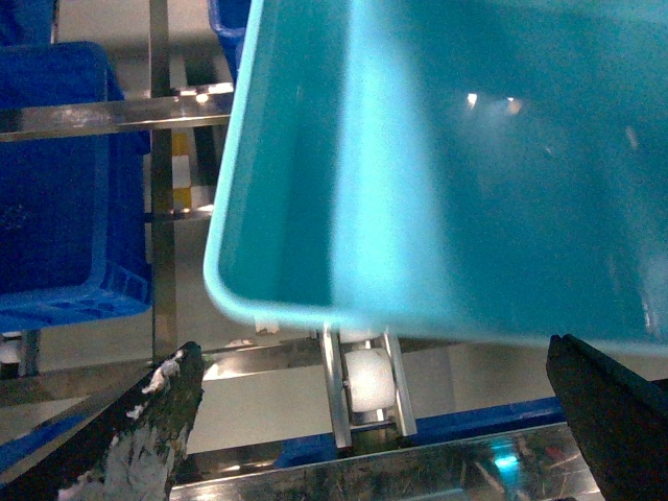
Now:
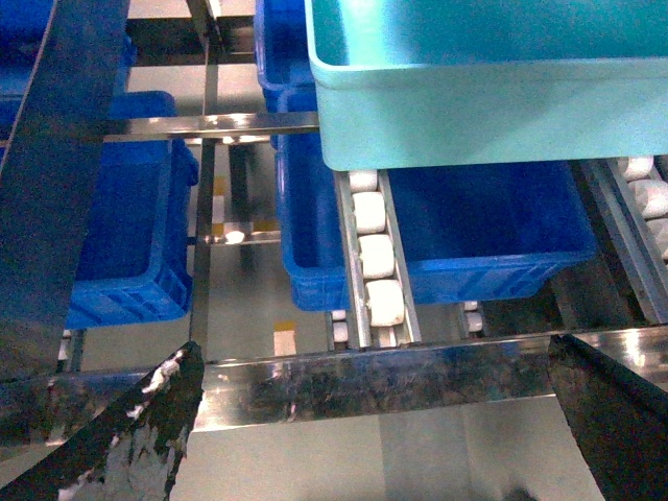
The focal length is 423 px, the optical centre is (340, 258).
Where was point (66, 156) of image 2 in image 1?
out of view
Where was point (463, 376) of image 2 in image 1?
[470, 479]
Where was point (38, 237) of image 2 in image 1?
out of view
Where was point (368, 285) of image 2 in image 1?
[348, 360]
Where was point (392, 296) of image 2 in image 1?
[379, 377]
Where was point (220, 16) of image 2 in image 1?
out of view
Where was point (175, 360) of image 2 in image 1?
on the gripper
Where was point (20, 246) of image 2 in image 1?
out of view
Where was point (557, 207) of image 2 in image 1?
hidden
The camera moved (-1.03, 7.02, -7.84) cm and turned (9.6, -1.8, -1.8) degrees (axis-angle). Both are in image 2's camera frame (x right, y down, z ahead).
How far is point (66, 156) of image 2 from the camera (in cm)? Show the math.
Same point in image 1: out of view, so can't triangulate
Depth: about 30.7 cm
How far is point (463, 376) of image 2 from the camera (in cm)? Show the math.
Same point in image 1: (470, 479)
Lens distortion: small
Corrected for the turn = (470, 479) rotated by (-9.6, 1.8, 1.8) degrees = (491, 587)
Disparity in y = 587 - 376 = 211 px
Pixels from centre = 587 - 258 = 329 px
Depth = (focal length * move down - pixels from centre * move ahead) / disparity = (423 * 7.02 - 329 * (-7.84)) / 211 = (2969.46 - (-2579.36)) / 211 = 5548.82 / 211 = 26.3 cm
